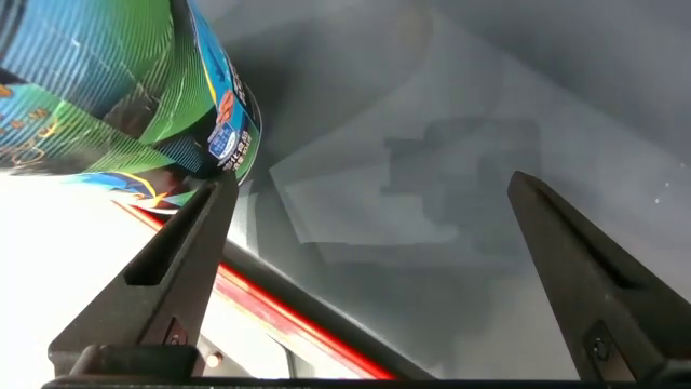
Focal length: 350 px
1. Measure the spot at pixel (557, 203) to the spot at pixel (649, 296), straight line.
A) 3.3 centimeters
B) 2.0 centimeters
A) 3.3 centimeters
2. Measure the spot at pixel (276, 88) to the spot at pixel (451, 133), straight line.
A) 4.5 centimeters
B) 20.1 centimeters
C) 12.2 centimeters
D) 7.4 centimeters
D) 7.4 centimeters
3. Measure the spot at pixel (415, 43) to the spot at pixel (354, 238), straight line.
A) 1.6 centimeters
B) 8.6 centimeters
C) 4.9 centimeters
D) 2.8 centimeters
B) 8.6 centimeters
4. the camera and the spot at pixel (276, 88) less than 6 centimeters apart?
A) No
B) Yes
A) No
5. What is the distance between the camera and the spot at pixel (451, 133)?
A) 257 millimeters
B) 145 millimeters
B) 145 millimeters
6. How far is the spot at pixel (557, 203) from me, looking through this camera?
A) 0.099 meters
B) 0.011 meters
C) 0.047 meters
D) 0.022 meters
A) 0.099 meters
